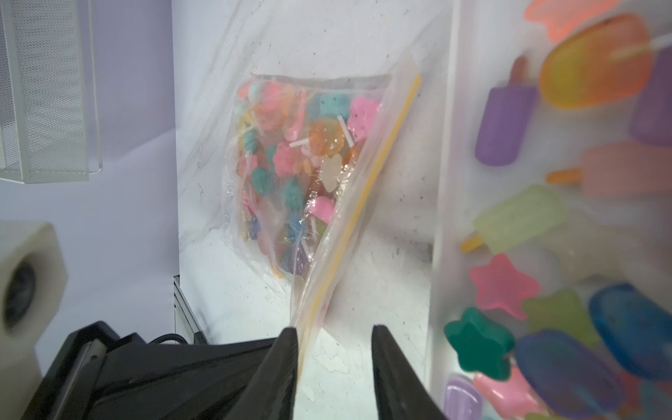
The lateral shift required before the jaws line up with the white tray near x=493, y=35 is 0.06 metres to the right.
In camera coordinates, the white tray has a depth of 0.09 metres.
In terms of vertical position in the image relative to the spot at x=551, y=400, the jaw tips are further up.
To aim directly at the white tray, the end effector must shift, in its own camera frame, up.
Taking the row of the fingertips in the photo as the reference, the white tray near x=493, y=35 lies above it.
